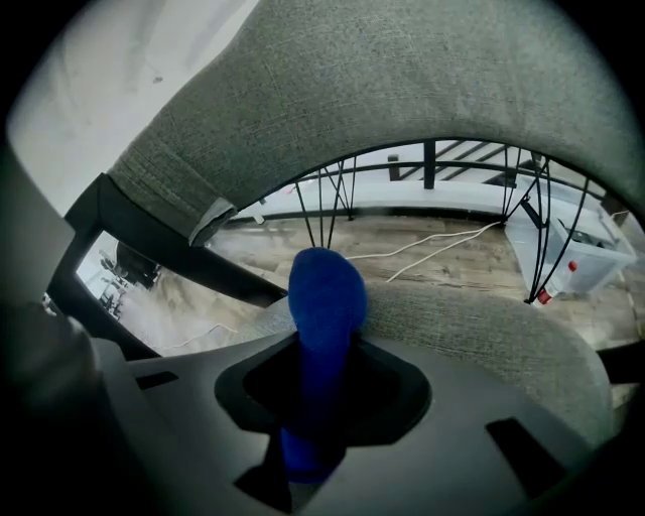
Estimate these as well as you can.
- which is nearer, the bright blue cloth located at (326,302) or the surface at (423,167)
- The bright blue cloth located at (326,302)
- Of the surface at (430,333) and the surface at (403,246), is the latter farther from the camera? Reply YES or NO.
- YES
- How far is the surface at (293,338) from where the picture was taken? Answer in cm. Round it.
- 9cm
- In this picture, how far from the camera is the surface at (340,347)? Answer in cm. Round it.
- 9cm
